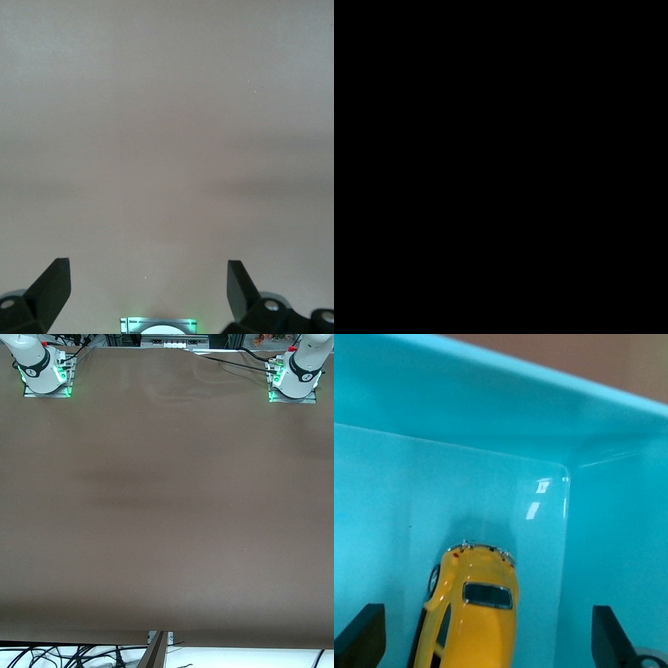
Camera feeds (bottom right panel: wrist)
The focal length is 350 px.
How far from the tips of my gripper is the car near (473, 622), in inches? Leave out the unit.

0.4

